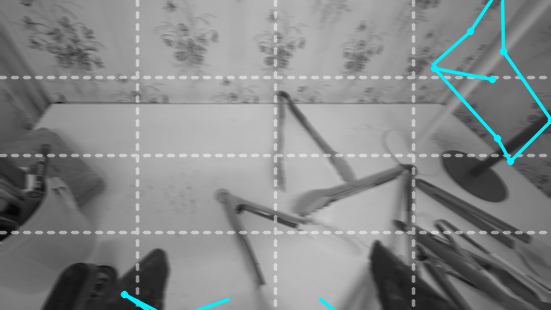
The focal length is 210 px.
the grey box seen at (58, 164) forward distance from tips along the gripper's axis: 0.210 m.
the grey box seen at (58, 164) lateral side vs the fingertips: Left.
